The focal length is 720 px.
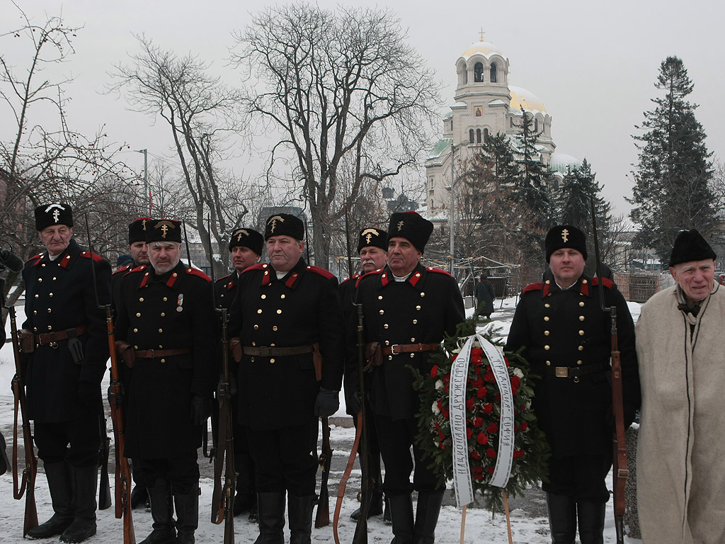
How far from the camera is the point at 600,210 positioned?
162 feet

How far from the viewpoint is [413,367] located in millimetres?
4340

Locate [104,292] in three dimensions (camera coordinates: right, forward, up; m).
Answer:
(-1.83, 5.09, -0.15)

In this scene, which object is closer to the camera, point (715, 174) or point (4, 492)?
point (4, 492)

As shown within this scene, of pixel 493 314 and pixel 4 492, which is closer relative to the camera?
pixel 4 492

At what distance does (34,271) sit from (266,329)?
6.18 feet

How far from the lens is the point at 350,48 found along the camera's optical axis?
26875 millimetres

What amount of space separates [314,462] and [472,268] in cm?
2364

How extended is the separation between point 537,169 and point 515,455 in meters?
45.3

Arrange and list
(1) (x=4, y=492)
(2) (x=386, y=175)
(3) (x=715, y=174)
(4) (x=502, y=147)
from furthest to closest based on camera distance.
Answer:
(4) (x=502, y=147) → (3) (x=715, y=174) → (2) (x=386, y=175) → (1) (x=4, y=492)

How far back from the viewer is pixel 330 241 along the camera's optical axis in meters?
26.4

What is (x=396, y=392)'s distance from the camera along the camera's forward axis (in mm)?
4410

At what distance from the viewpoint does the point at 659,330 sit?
397cm

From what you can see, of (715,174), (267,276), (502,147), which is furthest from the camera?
(502,147)

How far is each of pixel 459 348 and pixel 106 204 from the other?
23.5 feet

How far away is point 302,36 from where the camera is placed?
27.1 m

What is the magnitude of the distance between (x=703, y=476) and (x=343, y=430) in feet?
16.0

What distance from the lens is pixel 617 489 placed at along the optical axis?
3908 mm

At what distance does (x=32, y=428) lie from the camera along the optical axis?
8156mm

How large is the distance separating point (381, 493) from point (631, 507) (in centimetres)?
180

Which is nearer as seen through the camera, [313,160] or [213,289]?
[213,289]

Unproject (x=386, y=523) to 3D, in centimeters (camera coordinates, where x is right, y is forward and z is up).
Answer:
(18, 524, -183)

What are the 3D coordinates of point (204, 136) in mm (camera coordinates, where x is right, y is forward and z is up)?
(-6374, 28969, 5461)
